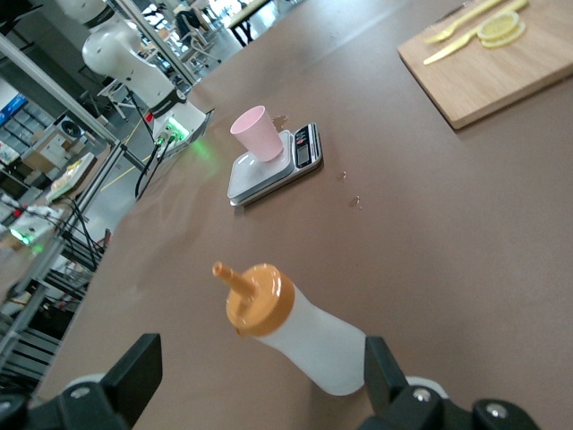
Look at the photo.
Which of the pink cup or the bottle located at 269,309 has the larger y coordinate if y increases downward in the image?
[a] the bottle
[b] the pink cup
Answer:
a
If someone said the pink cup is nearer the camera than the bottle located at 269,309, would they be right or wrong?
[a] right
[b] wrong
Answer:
b
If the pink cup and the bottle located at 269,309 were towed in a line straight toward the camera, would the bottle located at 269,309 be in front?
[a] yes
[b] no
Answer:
a
